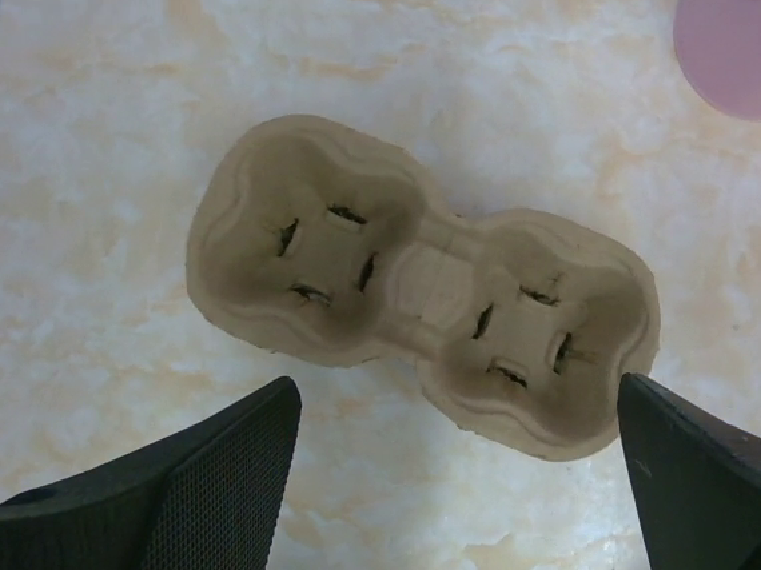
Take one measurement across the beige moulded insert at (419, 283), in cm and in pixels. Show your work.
Physical span ≈ 21.0 cm
Edges: (205, 197), (644, 373)
Span in pixels = √((644 - 205)² + (373 - 197)²) = 473 px
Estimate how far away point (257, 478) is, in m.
0.118
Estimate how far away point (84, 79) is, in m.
0.327
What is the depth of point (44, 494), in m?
0.082
